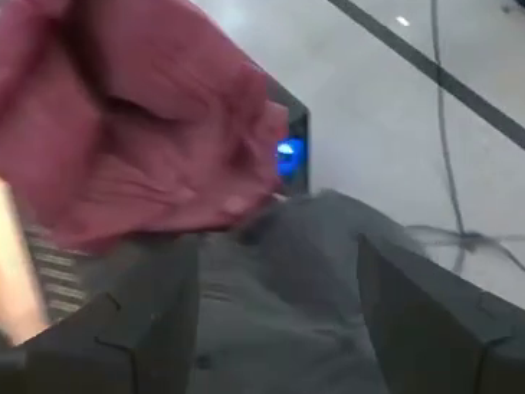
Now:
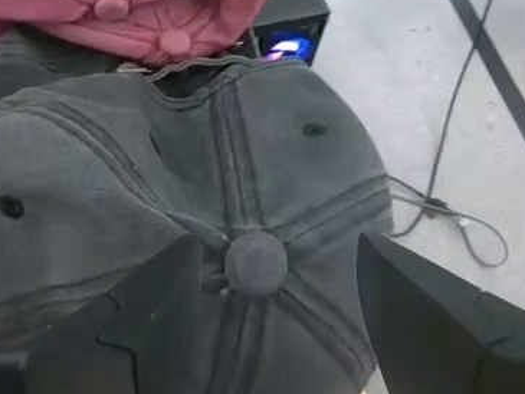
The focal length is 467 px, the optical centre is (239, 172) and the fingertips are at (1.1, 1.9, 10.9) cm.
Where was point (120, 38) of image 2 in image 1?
[196, 216]
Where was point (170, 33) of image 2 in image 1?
[228, 200]
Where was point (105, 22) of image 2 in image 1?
[182, 209]
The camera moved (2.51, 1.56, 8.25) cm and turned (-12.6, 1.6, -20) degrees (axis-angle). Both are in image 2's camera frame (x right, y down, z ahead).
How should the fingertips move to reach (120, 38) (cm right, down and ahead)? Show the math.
Same point in image 1: (196, 216)
Lens distortion: small
With the camera's turn undone = (196, 216) rotated by (12.6, -1.6, 20) degrees = (188, 95)
Parallax in x = 188 - 120 = 68 px
Pixels from centre = 188 - 239 = -51 px
Depth = (focal length * move right - pixels from centre * move ahead) / parallax = (467 * 2.51 - (-51) * 8.25) / 68 = (1172.17 - (-420.75)) / 68 = 1592.92 / 68 = 23.4 cm
Right of the camera = (x - centre x) * depth / focal length = (120 - 239) * 23.4 / 467 = -6.0 cm
Down from the camera = (y - centre y) * depth / focal length = (38 - 172) * 23.4 / 467 = -6.7 cm
Offset = (right, down, depth) - fingertips = (-6.0, -6.7, 23.4) - (1.1, 1.9, 10.9) = (-7.1, -8.6, 12.5) cm
Would closing now pinch that exact spot? no
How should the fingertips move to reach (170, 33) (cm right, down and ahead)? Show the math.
Same point in image 1: (228, 200)
Lens distortion: small
With the camera's turn undone = (228, 200) rotated by (12.6, -1.6, 20) degrees = (224, 91)
Parallax in y = 91 - 33 = 58 px
Pixels from centre = 91 - 172 = -81 px
Depth = (focal length * move down - pixels from centre * move ahead) / parallax = (467 * 1.56 - (-81) * 8.25) / 58 = (728.52 - (-668.25)) / 58 = 1396.77 / 58 = 24.1 cm
Right of the camera = (x - centre x) * depth / focal length = (170 - 239) * 24.1 / 467 = -3.6 cm
Down from the camera = (y - centre y) * depth / focal length = (33 - 172) * 24.1 / 467 = -7.2 cm
Offset = (right, down, depth) - fingertips = (-3.6, -7.2, 24.1) - (1.1, 1.9, 10.9) = (-4.7, -9.1, 13.2) cm
Would closing now pinch that exact spot? no
